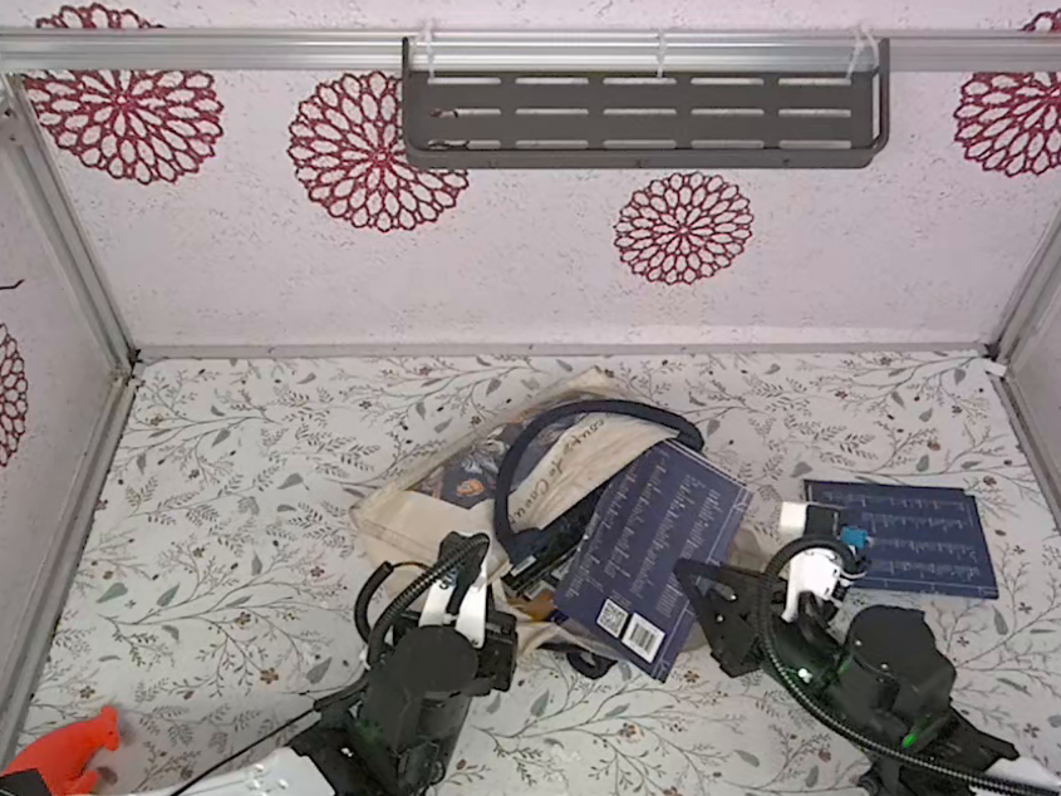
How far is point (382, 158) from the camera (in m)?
1.066
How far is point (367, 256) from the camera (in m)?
1.165
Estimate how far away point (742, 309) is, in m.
1.226
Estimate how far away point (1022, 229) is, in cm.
114.5
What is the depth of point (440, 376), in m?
1.216
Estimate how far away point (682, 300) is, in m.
1.241
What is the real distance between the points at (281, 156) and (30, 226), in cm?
30.2
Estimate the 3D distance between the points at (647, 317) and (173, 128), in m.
0.621
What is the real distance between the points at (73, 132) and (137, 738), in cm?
65.3
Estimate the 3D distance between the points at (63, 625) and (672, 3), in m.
0.894
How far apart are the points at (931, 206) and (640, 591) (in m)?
0.647
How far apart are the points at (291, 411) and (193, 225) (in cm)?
25.1
